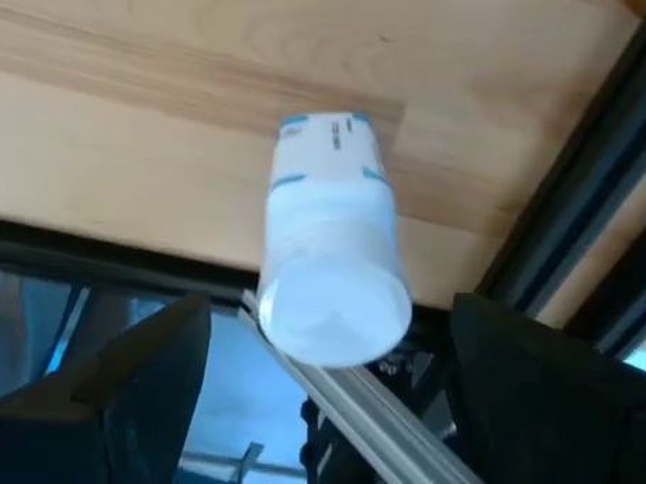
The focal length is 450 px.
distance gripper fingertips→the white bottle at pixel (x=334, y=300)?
0.3 centimeters.
